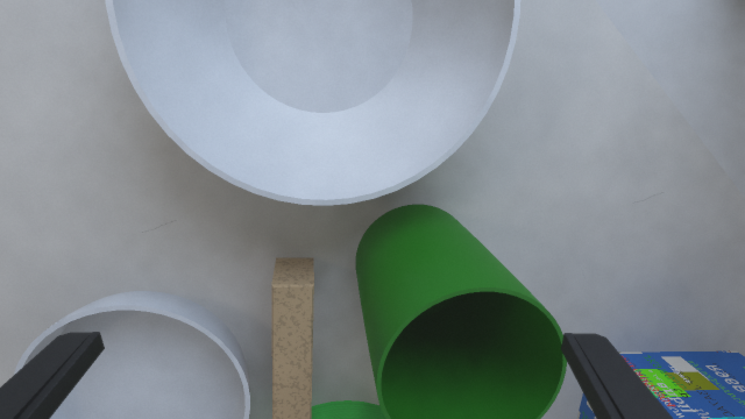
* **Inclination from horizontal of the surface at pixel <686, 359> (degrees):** 90 degrees
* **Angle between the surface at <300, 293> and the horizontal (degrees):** 0 degrees
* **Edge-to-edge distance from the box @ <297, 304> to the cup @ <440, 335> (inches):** 0.8 in
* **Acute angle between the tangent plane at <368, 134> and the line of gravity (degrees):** 44 degrees
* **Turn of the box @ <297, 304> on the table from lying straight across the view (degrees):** 87 degrees
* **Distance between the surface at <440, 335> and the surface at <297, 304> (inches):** 2.7 in
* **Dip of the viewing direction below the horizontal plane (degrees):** 71 degrees
